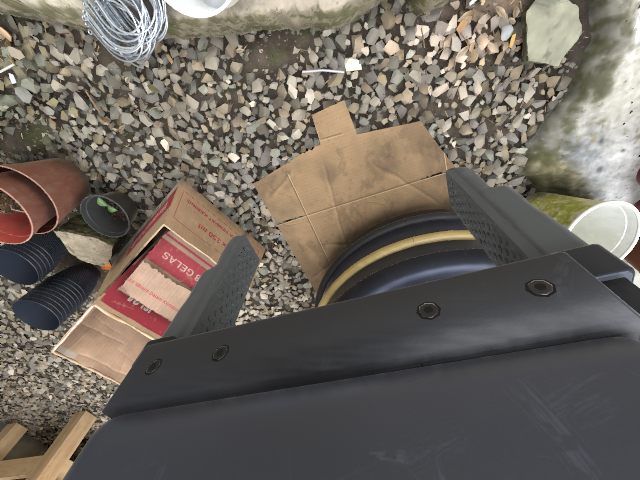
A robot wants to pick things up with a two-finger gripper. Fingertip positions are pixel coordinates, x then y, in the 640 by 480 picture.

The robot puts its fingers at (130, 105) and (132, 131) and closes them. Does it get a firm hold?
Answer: Yes

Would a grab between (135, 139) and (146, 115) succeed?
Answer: No

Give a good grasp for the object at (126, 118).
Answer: [[123, 129], [136, 106]]

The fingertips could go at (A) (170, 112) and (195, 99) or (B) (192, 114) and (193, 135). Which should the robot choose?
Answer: A

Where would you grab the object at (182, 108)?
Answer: [[177, 94], [186, 117]]

